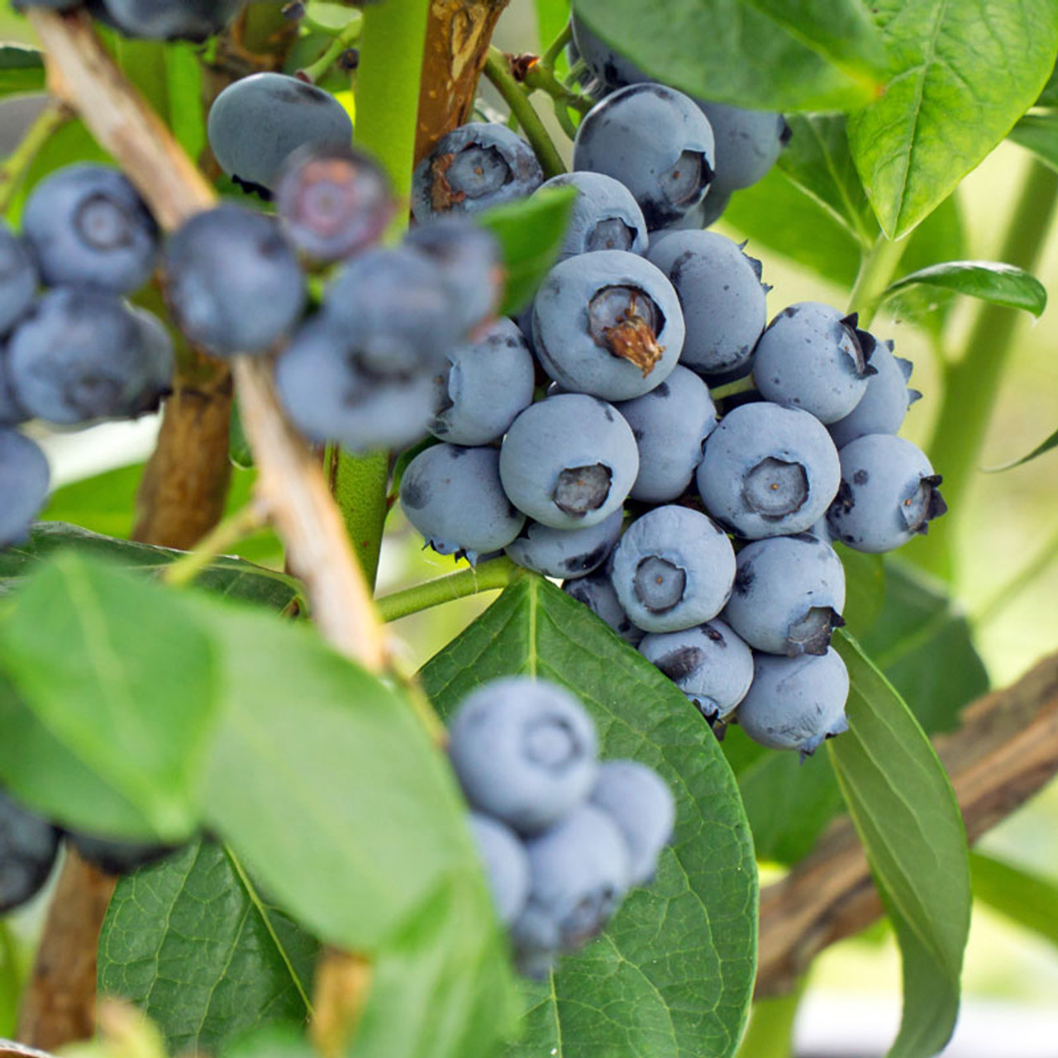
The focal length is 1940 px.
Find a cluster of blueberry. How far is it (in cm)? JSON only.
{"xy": [665, 414], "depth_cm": 25.3}
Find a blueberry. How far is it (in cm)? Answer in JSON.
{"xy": [82, 359], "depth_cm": 18.6}
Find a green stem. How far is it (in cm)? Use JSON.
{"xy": [448, 588], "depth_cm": 26.8}
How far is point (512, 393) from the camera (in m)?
0.25
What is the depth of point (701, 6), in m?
0.21
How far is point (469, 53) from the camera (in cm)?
25.8
